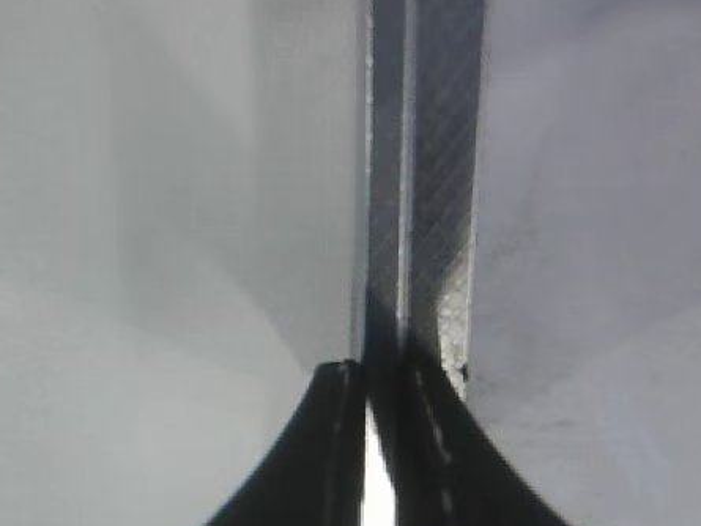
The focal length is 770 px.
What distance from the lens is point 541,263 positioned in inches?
4.49

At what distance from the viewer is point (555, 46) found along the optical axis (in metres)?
0.102

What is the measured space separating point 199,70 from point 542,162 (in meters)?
0.050

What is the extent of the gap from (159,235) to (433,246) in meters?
0.041

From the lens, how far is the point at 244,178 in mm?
115

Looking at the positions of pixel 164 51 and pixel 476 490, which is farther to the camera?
pixel 164 51

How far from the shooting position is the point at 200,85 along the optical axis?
0.109 metres

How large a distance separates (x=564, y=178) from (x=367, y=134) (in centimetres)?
2.9

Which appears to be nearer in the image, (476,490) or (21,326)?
(476,490)

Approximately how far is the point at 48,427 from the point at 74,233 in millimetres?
34

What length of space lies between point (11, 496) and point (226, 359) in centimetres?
4.4

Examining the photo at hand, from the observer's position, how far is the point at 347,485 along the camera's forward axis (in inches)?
3.42

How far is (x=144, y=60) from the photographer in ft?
0.354

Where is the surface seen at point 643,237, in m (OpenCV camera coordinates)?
(0.043, -0.004, 0.113)

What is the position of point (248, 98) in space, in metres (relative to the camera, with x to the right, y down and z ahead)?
(-0.015, -0.024, 0.110)

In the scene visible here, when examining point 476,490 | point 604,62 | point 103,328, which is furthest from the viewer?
point 103,328

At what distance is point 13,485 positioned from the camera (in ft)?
0.440

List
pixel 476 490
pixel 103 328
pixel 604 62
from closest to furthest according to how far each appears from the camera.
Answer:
pixel 476 490 < pixel 604 62 < pixel 103 328

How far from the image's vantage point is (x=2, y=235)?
0.385 ft

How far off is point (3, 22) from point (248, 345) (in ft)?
0.193

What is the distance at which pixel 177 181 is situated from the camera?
11.5 centimetres

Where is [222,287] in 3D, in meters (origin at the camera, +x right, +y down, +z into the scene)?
(-0.020, 0.004, 0.121)

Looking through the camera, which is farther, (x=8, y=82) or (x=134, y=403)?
(x=134, y=403)
